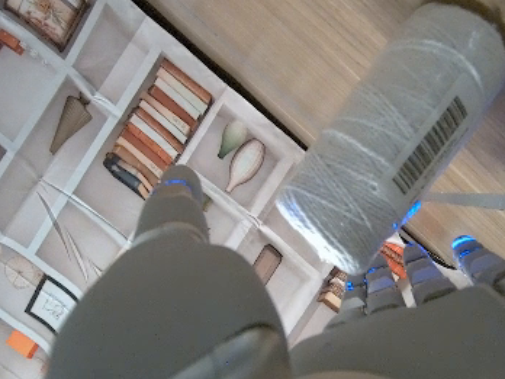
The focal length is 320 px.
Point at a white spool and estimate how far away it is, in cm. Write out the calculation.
Position in the image: (393, 134)
Endpoints: (348, 97), (443, 169)
Span in the image = sqrt((443 - 348)^2 + (169 - 97)^2) = 119 px
Physical span ≈ 4.7 cm
Depth = focal length * physical span / span in the image = 320 * 4.7 / 119 = 12.6 cm
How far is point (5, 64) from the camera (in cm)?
67.8
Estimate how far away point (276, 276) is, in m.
0.712
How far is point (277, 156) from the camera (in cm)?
70.5
